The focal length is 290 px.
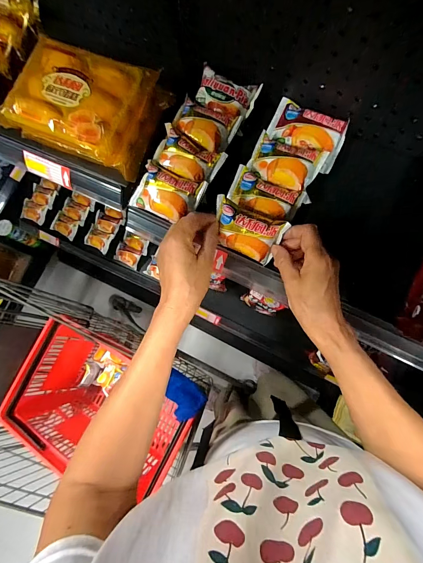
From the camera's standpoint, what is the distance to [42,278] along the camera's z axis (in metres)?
1.38

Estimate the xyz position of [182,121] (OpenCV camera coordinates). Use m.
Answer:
(-0.043, -0.238, 0.428)

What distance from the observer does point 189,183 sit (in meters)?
0.41

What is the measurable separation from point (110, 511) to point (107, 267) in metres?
0.88

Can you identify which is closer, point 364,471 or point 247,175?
point 364,471

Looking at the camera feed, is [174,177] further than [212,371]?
No

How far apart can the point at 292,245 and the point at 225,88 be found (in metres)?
0.26

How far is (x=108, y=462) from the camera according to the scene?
30.8cm

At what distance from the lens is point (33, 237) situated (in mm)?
1311

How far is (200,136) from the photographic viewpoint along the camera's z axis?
1.386ft

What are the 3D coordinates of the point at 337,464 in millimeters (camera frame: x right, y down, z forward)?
(134, 194, 306)

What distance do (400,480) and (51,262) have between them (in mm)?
1514

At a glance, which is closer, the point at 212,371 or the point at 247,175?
the point at 247,175

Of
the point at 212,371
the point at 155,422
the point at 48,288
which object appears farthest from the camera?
the point at 48,288

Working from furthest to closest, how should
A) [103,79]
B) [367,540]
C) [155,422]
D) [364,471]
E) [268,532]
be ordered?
[103,79], [155,422], [364,471], [268,532], [367,540]

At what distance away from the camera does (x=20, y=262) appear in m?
1.33

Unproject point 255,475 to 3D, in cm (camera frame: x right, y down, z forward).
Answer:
(4.6, 20.3, 30.1)

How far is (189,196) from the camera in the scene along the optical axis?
1.356ft

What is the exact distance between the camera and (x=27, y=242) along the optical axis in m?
1.31

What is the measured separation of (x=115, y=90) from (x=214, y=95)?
0.14m

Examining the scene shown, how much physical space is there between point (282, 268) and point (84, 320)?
0.70 m

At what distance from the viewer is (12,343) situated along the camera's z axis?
81.8 centimetres

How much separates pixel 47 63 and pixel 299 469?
624 millimetres
